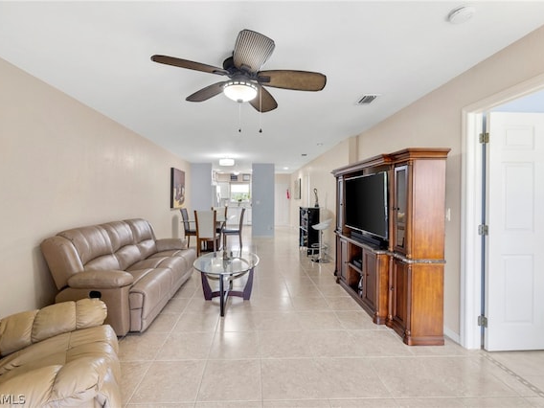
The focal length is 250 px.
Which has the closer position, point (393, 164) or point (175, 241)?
point (393, 164)

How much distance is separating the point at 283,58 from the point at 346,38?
1.63 feet

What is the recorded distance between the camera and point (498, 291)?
2290mm

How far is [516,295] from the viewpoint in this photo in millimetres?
2292

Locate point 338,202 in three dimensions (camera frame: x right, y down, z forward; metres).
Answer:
(1.13, -0.03, 4.28)

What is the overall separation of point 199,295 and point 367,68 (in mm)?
3390

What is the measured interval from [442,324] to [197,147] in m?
5.17

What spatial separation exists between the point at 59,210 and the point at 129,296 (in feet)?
4.00

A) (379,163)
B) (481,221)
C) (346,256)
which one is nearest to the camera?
(481,221)

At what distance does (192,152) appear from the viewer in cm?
616

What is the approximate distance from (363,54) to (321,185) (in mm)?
4729

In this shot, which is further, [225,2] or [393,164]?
[393,164]

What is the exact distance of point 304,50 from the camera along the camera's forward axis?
191cm

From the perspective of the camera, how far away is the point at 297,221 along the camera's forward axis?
954cm

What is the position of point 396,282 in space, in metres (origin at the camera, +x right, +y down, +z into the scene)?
(1.33, 0.83, 2.69)

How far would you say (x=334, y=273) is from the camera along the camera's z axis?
14.4ft

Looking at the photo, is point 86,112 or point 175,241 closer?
point 86,112

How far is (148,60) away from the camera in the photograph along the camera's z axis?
2038 millimetres

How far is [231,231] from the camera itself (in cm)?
656

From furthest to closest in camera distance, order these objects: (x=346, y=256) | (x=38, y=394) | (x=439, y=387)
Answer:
(x=346, y=256), (x=439, y=387), (x=38, y=394)

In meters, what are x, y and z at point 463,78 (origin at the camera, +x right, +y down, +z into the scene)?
(1.76, -1.17, 2.35)

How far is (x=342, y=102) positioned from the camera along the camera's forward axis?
9.67 ft

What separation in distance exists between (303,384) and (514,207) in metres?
2.38
